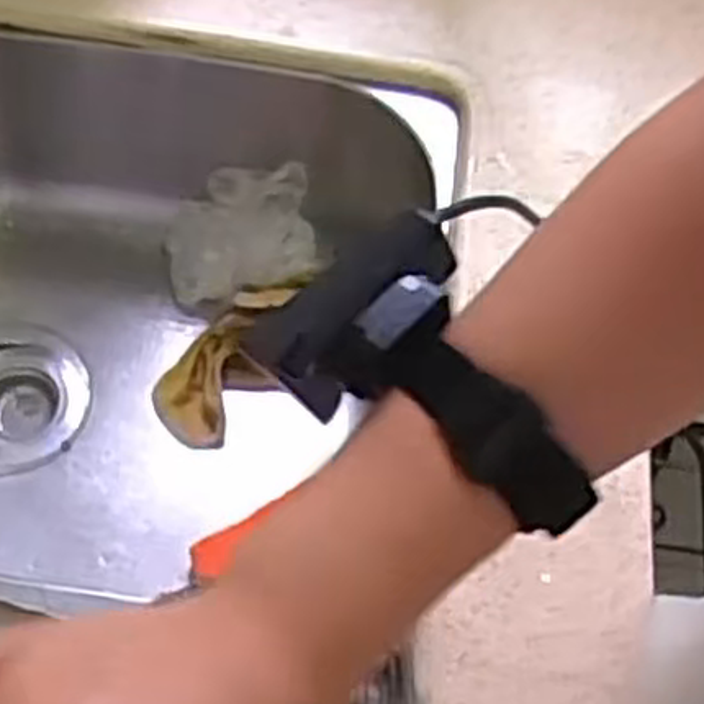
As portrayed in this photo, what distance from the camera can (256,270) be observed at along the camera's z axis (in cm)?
79.5

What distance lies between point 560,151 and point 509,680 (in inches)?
11.87

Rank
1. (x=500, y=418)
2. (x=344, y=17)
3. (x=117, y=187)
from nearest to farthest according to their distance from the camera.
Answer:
(x=500, y=418) → (x=344, y=17) → (x=117, y=187)

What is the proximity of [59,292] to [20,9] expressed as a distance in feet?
0.69

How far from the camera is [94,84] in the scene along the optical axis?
731 mm

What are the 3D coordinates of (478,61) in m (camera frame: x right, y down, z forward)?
(0.077, -0.177, 0.688)

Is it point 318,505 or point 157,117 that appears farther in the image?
point 157,117

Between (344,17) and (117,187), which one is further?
(117,187)

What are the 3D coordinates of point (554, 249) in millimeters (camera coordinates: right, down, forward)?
(62, -32, 358)

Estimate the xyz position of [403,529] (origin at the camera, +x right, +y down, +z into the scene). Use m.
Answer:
(0.014, 0.051, 0.341)

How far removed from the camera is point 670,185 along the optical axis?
0.35 m

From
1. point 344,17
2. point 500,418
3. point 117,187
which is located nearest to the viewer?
point 500,418

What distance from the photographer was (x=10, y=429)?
0.76m

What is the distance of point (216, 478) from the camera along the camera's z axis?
0.73 m

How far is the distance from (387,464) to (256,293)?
42.1 cm

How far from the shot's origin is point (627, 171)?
355mm

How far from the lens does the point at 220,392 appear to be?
75.5 centimetres

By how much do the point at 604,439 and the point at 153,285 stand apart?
524 mm

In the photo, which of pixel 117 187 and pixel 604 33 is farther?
pixel 117 187

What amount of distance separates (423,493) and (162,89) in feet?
1.52

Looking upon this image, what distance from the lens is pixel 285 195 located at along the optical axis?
2.503 feet

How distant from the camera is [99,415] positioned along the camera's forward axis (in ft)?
2.46

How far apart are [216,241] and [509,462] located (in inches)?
18.92
